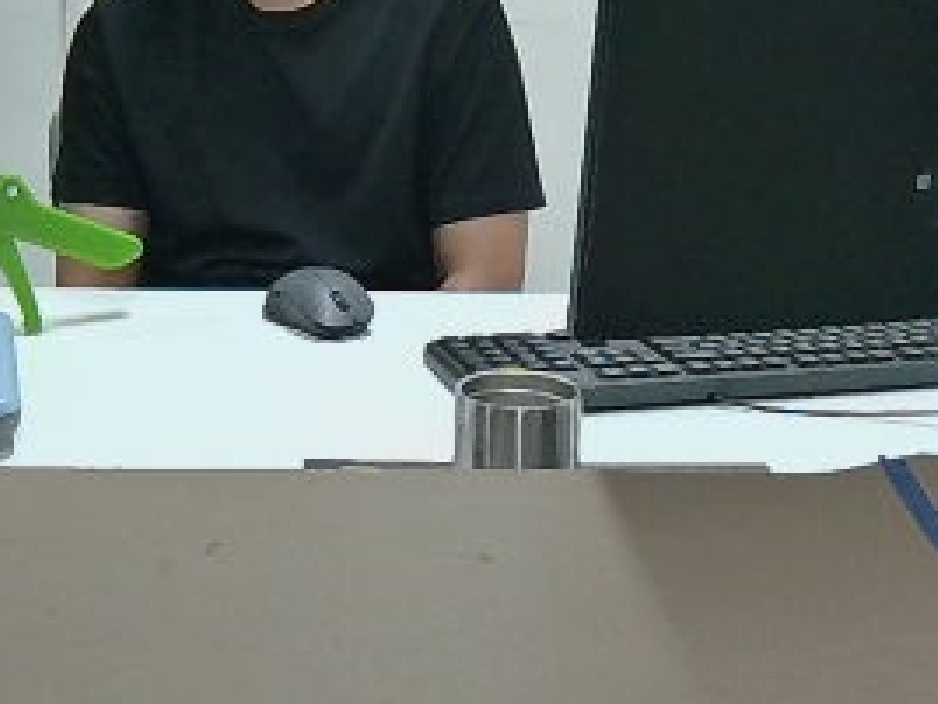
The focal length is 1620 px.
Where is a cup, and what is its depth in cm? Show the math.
Location: (512, 415)
Edges: (456, 418), (579, 418)
Size in the image = 579 - 456 = 123 px
Actual size ≈ 5.4 cm
Distance from the camera = focal length · actual size / size in the image = 1620 · 5.4 / 123 = 71.1 cm
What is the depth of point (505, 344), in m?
1.156
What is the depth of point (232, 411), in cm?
104.8
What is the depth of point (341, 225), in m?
1.526
